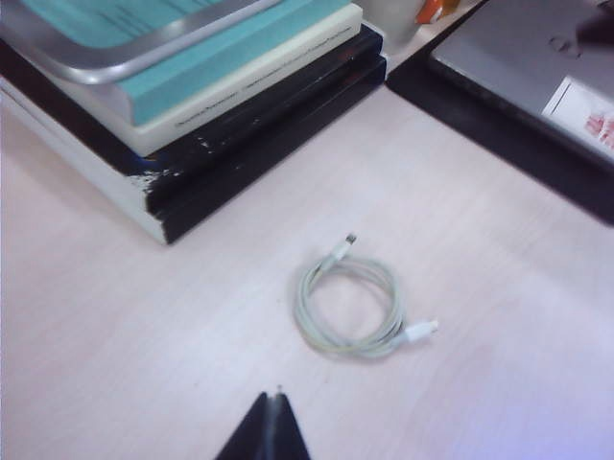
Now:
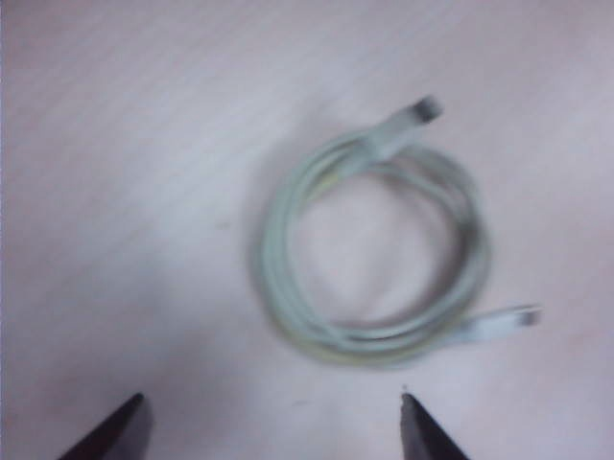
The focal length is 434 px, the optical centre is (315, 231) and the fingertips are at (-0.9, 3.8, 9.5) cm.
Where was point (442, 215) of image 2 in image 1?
[380, 288]
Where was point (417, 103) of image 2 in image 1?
[348, 236]
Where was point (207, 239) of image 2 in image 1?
[272, 306]
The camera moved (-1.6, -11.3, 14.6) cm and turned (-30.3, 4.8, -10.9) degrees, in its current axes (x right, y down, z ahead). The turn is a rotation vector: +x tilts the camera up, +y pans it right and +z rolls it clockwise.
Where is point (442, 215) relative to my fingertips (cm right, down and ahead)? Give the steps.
Match in image 1: (380, 288)
Lens distortion: small
With the camera's turn undone = (380, 288) rotated by (30.3, -4.8, 10.9) degrees = (356, 59)
Parallax in y = 59 - 215 = -156 px
Pixels from centre = 59 - 231 = -172 px
Depth = (focal length * move down - pixels from centre * move ahead) / parallax = (434 * (-11.3) - (-172) * 14.6) / (-156) = (-4904.2 - (-2511.2)) / (-156) = -2393 / (-156) = 15.3 cm
Right of the camera = (x - centre x) * depth / focal length = (442 - 315) * 15.3 / 434 = 4.5 cm
Down from the camera = (y - centre y) * depth / focal length = (215 - 231) * 15.3 / 434 = -0.6 cm
Offset = (right, down, depth) - fingertips = (4.5, -0.6, 15.3) - (-0.9, 3.8, 9.5) = (5.4, -4.4, 5.8) cm
Between the fingers? no
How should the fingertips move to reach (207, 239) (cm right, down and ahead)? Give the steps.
Match in image 1: (272, 306)
Lens distortion: small
With the camera's turn undone = (272, 306) rotated by (30.3, -4.8, 10.9) degrees = (240, 55)
Parallax in y = 55 - 239 = -184 px
Pixels from centre = 55 - 231 = -176 px
Depth = (focal length * move down - pixels from centre * move ahead) / parallax = (434 * (-11.3) - (-176) * 14.6) / (-184) = (-4904.2 - (-2569.6)) / (-184) = -2334.6 / (-184) = 12.7 cm
Right of the camera = (x - centre x) * depth / focal length = (207 - 315) * 12.7 / 434 = -3.2 cm
Down from the camera = (y - centre y) * depth / focal length = (239 - 231) * 12.7 / 434 = 0.2 cm
Offset = (right, down, depth) - fingertips = (-3.2, 0.2, 12.7) - (-0.9, 3.8, 9.5) = (-2.3, -3.6, 3.2) cm
Between the fingers? no
